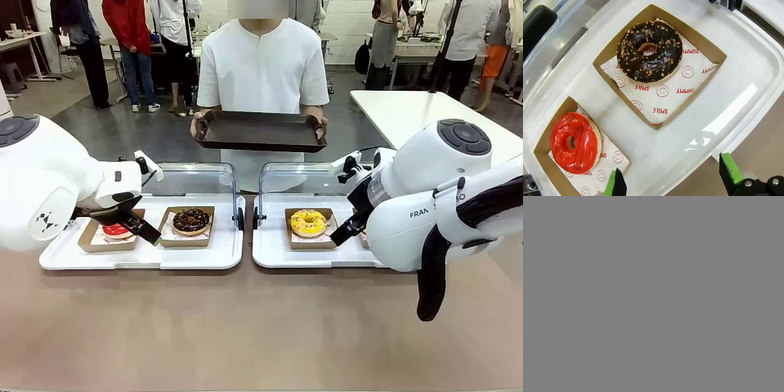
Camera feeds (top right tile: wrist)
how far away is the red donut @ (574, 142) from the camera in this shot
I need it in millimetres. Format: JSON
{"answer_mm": 250}
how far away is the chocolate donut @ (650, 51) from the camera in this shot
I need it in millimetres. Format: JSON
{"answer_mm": 260}
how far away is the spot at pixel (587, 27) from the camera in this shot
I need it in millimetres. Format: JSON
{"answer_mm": 294}
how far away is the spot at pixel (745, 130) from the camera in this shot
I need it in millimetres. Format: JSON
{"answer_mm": 202}
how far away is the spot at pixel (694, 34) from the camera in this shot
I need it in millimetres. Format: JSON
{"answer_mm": 242}
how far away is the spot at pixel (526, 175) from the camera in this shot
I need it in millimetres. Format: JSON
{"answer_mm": 236}
